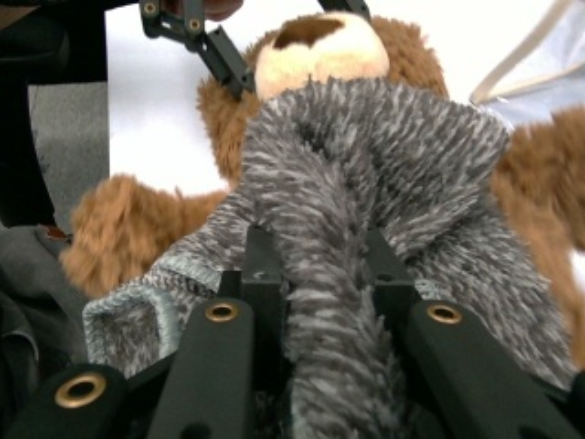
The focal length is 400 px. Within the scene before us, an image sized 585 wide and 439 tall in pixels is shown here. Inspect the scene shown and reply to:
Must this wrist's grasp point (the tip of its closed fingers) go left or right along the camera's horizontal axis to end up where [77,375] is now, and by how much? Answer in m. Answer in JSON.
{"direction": "left", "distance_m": 0.034}

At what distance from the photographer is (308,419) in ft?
0.212

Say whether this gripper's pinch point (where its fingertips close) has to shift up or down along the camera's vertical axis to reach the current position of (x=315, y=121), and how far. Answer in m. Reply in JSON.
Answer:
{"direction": "up", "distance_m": 0.035}

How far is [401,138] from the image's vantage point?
0.371ft

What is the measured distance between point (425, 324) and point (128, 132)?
0.308m

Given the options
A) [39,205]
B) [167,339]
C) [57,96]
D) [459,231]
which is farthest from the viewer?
[57,96]

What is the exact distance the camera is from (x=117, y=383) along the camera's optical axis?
0.057 m

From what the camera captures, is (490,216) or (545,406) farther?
(490,216)

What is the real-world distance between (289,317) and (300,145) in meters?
0.052

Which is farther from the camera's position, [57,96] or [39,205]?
[57,96]

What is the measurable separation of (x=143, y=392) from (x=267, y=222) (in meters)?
0.045

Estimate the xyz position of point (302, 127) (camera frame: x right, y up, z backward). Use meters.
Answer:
(0.003, 0.027, -0.115)

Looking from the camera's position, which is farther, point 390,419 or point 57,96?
point 57,96

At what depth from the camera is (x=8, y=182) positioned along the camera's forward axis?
44.7 centimetres

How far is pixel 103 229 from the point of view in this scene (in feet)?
0.497

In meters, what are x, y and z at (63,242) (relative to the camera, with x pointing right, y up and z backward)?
(-0.224, -0.022, -0.374)

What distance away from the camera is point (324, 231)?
0.284 ft

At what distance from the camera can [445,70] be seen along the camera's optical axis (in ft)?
1.213

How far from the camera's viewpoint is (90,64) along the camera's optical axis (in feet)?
3.636

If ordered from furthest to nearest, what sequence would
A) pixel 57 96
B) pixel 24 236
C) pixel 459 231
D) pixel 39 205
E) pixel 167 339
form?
pixel 57 96 → pixel 39 205 → pixel 24 236 → pixel 459 231 → pixel 167 339

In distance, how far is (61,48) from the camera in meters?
0.356

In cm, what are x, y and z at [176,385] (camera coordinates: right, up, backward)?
(-1.6, -2.3, -5.4)

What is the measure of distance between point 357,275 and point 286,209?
0.073 feet

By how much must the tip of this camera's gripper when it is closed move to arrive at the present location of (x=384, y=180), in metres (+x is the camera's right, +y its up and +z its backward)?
(0.023, 0.018, 0.000)

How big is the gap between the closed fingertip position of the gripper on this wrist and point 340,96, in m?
0.045

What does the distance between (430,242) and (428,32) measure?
374mm
